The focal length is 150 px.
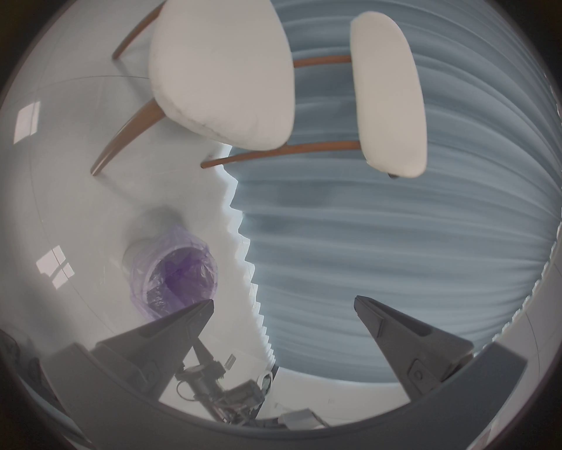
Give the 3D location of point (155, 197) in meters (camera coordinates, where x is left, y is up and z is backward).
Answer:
(0.430, 0.098, -0.427)

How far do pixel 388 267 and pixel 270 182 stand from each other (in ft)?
2.393

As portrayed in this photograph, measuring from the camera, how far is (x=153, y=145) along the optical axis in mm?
381

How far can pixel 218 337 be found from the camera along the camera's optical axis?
0.754m

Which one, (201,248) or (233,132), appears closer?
(233,132)

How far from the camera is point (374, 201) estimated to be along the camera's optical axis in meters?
0.537

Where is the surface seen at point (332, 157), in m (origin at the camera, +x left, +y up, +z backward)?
(-0.186, 0.244, -0.500)

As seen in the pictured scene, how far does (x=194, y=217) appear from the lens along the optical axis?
0.603 m

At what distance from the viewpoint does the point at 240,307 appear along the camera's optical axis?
971 mm

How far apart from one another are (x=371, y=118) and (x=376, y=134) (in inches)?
1.62

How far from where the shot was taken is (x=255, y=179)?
73.1 centimetres

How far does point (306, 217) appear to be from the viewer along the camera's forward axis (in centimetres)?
72.5

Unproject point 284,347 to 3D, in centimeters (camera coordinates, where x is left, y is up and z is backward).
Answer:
(-4.3, -130.3, -136.0)

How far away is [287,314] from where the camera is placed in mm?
1068

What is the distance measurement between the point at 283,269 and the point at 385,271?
1.811ft

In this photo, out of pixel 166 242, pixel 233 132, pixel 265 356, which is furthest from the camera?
pixel 265 356

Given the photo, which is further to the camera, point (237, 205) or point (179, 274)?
point (237, 205)

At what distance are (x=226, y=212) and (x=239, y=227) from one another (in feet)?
0.369

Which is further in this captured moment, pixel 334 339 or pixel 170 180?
pixel 334 339

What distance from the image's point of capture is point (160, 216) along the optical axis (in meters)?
0.454

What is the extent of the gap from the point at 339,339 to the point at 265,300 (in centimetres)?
69.6

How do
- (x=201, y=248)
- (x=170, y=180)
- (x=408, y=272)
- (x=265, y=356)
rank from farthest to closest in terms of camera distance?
(x=265, y=356)
(x=408, y=272)
(x=170, y=180)
(x=201, y=248)

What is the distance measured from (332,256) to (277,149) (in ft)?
1.920
